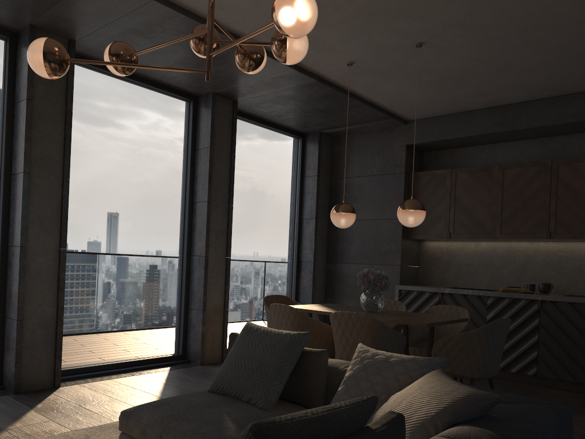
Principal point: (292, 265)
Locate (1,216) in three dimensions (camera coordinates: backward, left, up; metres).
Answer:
(-4.22, 2.43, 0.41)

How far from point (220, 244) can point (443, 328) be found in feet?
8.47

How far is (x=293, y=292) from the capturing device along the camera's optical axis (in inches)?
280

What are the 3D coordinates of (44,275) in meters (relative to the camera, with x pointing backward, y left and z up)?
(-4.28, 2.10, -0.08)

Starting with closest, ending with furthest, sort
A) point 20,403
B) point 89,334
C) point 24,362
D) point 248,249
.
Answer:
point 20,403 → point 24,362 → point 89,334 → point 248,249

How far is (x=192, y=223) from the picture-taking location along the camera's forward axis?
569 cm

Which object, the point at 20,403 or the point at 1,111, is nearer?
the point at 20,403

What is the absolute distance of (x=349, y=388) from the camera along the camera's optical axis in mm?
2523

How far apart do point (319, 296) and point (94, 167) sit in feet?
11.6

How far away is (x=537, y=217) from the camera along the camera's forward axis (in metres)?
5.55

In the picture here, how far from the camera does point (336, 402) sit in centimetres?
253

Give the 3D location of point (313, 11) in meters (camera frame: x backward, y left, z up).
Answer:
(-2.01, -0.08, 1.01)

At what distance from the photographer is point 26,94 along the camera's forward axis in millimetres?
4094

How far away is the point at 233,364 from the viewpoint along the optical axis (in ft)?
9.60

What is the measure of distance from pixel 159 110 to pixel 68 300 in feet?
7.21

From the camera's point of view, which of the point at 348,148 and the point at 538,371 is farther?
the point at 348,148

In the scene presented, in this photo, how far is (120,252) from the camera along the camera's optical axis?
201 inches

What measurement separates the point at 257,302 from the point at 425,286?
215cm

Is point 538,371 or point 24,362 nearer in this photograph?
point 24,362

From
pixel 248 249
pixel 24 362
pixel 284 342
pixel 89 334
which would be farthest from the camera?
pixel 248 249

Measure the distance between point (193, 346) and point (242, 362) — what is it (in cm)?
287

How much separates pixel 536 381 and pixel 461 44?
345 cm

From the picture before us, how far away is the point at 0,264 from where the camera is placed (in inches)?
166
